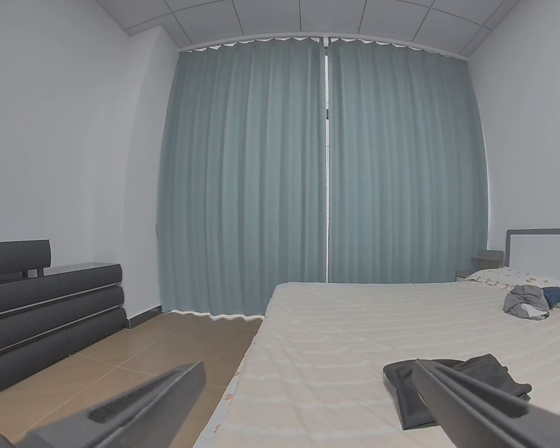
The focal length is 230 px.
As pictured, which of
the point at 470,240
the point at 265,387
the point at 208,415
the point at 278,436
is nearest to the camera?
the point at 278,436

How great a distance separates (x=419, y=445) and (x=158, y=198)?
2.514m

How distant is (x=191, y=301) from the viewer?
6.913 ft

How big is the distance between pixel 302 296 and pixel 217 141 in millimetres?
1680

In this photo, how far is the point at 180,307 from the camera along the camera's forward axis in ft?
6.903

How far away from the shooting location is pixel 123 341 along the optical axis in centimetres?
138.3

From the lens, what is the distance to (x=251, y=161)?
207.2cm

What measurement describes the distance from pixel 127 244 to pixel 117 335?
0.745 m

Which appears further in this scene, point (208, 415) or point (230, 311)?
point (230, 311)

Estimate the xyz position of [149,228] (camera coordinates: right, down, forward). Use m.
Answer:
(-1.239, 0.016, 2.032)

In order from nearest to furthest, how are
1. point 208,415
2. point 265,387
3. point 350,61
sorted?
point 265,387 < point 208,415 < point 350,61

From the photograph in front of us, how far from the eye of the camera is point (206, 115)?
217.0cm

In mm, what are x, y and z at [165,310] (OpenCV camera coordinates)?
(-1187, 844, 2101)

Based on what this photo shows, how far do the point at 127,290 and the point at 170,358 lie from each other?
820 millimetres

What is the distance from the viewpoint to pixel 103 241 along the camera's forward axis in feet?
5.604

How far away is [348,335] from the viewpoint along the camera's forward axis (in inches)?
25.98

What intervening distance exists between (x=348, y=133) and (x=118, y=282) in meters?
2.360

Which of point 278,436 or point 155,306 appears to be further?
point 155,306

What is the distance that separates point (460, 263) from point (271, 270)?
1.852 metres

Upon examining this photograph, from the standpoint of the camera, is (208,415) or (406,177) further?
(406,177)

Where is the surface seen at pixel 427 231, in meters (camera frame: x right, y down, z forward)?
(1.347, 0.038, 1.831)

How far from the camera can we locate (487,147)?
5.714 ft

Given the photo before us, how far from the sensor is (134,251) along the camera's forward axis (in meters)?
1.833
